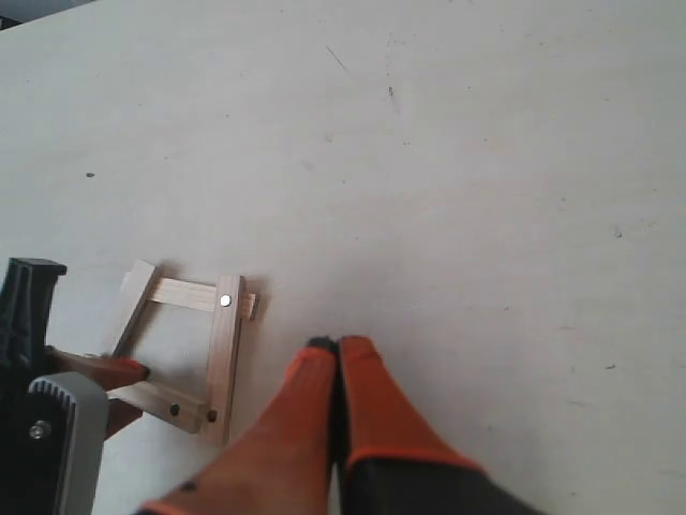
- deeper object, the spot at pixel <331, 195> vs the spot at pixel <582, 220>: spot at pixel <331, 195>
- deeper object, the spot at pixel <180, 118> vs the spot at pixel <383, 161>: spot at pixel <180, 118>
- deeper object, the spot at pixel <378, 38> vs the spot at pixel <121, 26>: spot at pixel <121, 26>
- the spot at pixel <151, 455> distance from lens (cm): 36.0
- Distance (the spot at pixel <151, 455>, the spot at pixel <331, 195>) (cm): 21.6
